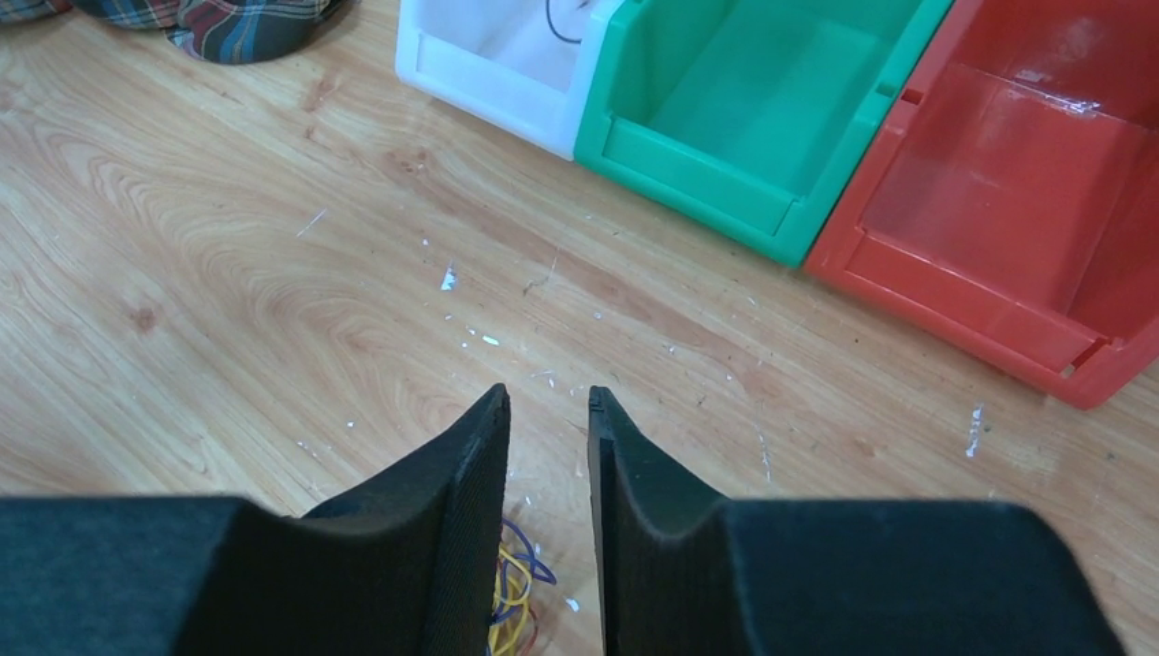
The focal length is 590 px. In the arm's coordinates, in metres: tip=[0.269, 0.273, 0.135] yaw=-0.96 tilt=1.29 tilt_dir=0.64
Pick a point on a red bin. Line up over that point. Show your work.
Red bin: pixel (991, 231)
Going straight down, the gripper lands at: (592, 481)
Gap right in the picture ≈ 0.194 m
Gap up in the picture ≈ 0.113 m
Picture right, in the arm's axes = (cos(yaw), sin(yaw)) = (cos(-0.96), sin(-0.96)) = (0.574, -0.819)
Picture up, in the arm's axes = (-sin(yaw), cos(yaw)) = (0.819, 0.574)
Move = gap right × picture right + gap up × picture up = 0.194 × (0.574, -0.819) + 0.113 × (0.819, 0.574) = (0.204, -0.094) m
New position = tip + move = (0.269, 0.273) + (0.204, -0.094) = (0.473, 0.179) m
Length of the move = √(0.204² + (-0.094)²) = 0.225 m
Already lined up (within 0.02 m)? 0.225 ≥ 0.02, so no
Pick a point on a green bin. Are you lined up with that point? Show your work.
Green bin: pixel (746, 88)
Going straight down, the gripper lands at: (592, 481)
Gap right in the picture ≈ 0.089 m
Gap up in the picture ≈ 0.213 m
Picture right, in the arm's axes = (cos(yaw), sin(yaw)) = (cos(-0.96), sin(-0.96)) = (0.574, -0.819)
Picture up, in the arm's axes = (-sin(yaw), cos(yaw)) = (0.819, 0.574)
Move = gap right × picture right + gap up × picture up = 0.089 × (0.574, -0.819) + 0.213 × (0.819, 0.574) = (0.226, 0.049) m
New position = tip + move = (0.269, 0.273) + (0.226, 0.049) = (0.495, 0.322) m
Length of the move = √(0.226² + 0.049²) = 0.231 m
Lined up (within 0.02 m)? 0.231 ≥ 0.02, so no
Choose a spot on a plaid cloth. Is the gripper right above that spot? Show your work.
Plaid cloth: pixel (227, 30)
Going straight down, the gripper lands at: (592, 481)
Gap right in the picture ≈ -0.234 m
Gap up in the picture ≈ 0.286 m
Picture right, in the arm's axes = (cos(yaw), sin(yaw)) = (cos(-0.96), sin(-0.96)) = (0.574, -0.819)
Picture up, in the arm's axes = (-sin(yaw), cos(yaw)) = (0.819, 0.574)
Move = gap right × picture right + gap up × picture up = -0.234 × (0.574, -0.819) + 0.286 × (0.819, 0.574) = (0.100, 0.356) m
New position = tip + move = (0.269, 0.273) + (0.100, 0.356) = (0.369, 0.629) m
Length of the move = √(0.100² + 0.356²) = 0.370 m
Lined up (within 0.02 m)? 0.370 ≥ 0.02, so no
